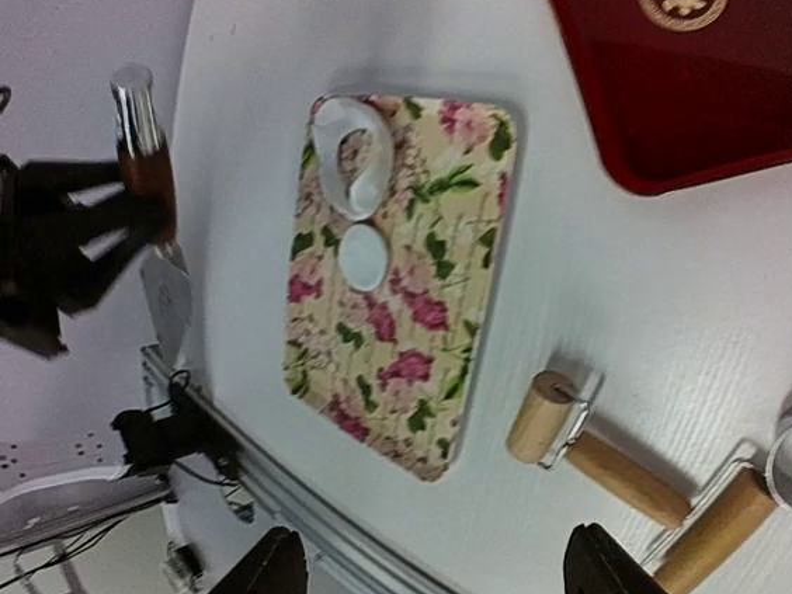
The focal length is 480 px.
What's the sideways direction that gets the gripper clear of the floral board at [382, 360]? right
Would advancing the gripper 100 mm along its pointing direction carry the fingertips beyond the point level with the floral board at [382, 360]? no
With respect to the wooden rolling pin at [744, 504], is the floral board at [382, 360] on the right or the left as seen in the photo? left
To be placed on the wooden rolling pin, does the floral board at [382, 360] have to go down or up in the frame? down
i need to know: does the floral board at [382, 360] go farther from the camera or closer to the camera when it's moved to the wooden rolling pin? closer
